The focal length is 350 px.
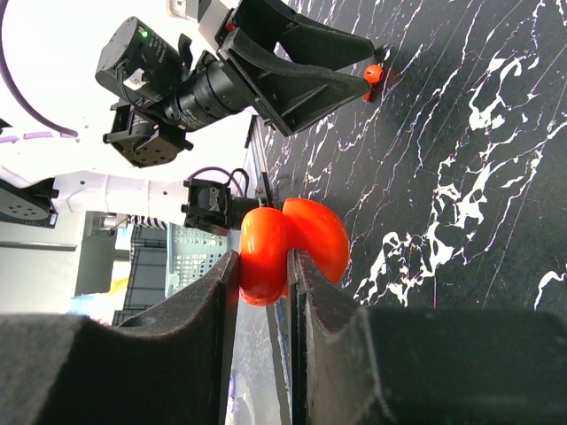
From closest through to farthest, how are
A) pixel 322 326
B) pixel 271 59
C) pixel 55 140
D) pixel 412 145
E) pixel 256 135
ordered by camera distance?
pixel 322 326 < pixel 412 145 < pixel 271 59 < pixel 55 140 < pixel 256 135

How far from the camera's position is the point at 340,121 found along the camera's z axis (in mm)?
377

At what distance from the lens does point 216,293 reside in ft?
0.31

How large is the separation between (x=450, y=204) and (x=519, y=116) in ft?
0.20

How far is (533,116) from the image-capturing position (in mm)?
168

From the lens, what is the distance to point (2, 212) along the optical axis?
51.1cm

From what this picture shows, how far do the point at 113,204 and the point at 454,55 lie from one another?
19.44 inches

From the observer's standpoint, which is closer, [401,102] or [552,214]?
[552,214]

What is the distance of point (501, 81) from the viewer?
0.19 metres

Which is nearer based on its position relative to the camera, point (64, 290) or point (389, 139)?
point (389, 139)

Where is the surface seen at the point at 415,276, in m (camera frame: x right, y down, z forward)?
(0.090, 0.042, 0.238)

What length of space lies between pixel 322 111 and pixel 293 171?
0.21 m

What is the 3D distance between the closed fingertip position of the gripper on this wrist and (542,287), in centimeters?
12.6

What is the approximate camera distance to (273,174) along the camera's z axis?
62.8 centimetres

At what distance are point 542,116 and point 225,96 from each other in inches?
9.38

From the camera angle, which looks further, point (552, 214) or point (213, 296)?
point (552, 214)

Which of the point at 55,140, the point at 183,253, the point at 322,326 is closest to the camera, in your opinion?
the point at 322,326

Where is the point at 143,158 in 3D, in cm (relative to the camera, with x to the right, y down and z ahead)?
(-16.3, -6.6, 40.1)

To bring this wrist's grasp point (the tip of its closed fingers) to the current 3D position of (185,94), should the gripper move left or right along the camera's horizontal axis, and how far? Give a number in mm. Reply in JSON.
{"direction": "left", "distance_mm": 83}

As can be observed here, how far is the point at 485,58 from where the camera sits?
198 mm

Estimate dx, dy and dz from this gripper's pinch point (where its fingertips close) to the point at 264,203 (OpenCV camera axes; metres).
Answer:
(-0.028, -0.040, 0.483)

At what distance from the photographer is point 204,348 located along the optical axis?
0.233ft

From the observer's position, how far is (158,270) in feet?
8.83

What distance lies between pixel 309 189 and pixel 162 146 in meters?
0.18

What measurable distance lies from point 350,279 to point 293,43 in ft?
0.74

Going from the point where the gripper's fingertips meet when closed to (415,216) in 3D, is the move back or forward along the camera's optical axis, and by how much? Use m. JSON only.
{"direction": "forward", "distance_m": 0.095}

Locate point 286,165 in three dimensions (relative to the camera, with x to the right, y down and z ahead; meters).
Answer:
(0.004, -0.081, 0.555)
